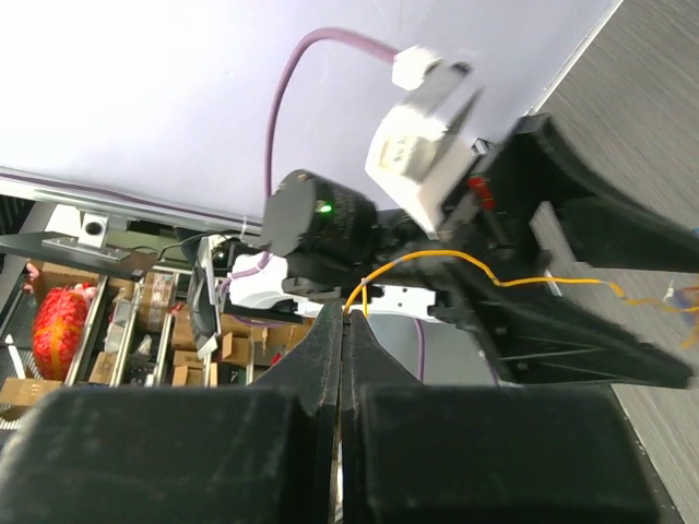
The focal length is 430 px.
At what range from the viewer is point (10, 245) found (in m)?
0.606

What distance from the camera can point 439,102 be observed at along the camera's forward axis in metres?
0.190

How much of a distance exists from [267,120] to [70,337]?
3508 mm

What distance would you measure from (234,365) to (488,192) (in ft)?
12.645

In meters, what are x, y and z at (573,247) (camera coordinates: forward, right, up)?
(0.264, 0.138, 0.009)

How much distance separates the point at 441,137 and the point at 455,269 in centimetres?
6.2

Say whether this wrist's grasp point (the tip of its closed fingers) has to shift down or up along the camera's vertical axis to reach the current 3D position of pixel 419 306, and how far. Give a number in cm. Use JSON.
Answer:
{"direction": "down", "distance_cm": 3.2}

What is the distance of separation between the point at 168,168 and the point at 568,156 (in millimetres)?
638

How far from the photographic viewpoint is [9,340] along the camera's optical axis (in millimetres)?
3533

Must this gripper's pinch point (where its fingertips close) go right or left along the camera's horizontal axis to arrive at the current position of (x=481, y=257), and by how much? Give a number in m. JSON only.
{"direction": "right", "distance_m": 0.065}

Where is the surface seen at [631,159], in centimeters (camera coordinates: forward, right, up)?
(45.5, 30.1, 10.9)

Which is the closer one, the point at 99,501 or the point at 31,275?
the point at 99,501

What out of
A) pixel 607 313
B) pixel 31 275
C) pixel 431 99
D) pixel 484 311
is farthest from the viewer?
pixel 31 275

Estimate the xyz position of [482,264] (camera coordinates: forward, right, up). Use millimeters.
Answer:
(201, 61, -1)

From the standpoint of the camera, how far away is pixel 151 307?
3.836m

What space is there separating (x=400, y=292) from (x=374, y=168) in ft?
0.942

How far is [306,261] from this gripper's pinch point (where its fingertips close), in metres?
0.125

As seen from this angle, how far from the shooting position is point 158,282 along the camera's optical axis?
3.963m

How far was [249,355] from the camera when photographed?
148.55 inches

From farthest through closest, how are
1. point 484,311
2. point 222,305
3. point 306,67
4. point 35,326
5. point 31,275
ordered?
point 31,275
point 35,326
point 306,67
point 222,305
point 484,311

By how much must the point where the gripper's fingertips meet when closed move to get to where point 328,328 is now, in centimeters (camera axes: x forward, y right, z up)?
(-3.2, -0.3, 0.0)

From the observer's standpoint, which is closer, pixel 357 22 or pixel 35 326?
pixel 357 22

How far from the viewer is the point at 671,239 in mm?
222

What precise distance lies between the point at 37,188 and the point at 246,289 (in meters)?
0.438

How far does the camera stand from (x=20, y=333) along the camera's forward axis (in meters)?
3.590

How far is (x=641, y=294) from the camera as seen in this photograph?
42.2 centimetres

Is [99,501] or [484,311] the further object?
[484,311]
